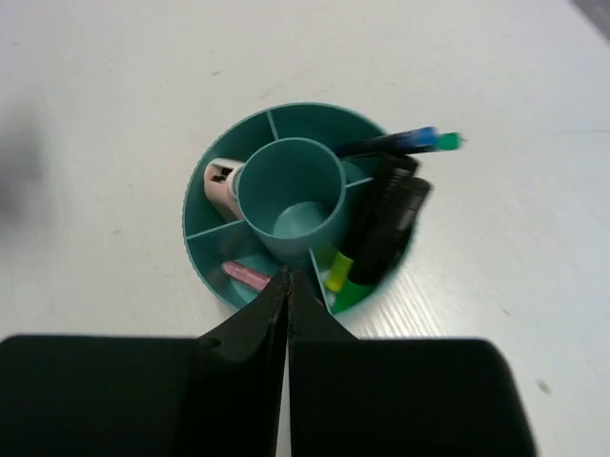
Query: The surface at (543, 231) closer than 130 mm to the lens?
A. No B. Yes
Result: A. No
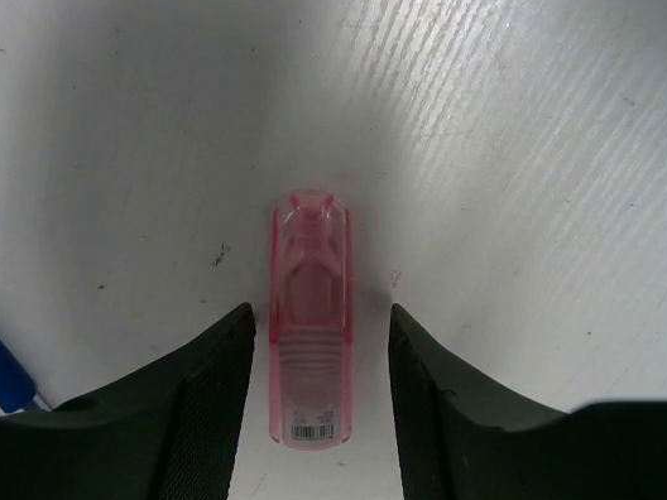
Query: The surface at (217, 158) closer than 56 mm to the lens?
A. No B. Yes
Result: A. No
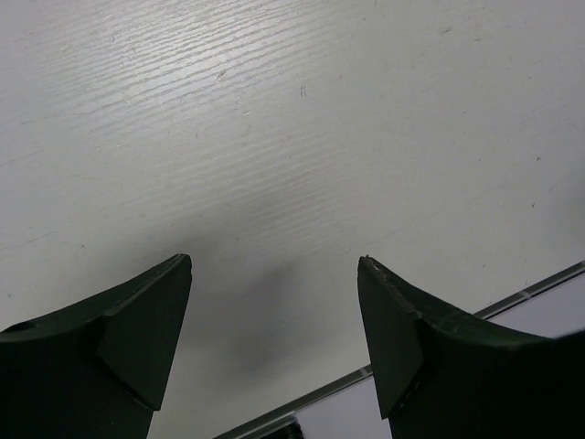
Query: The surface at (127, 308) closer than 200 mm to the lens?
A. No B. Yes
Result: B. Yes
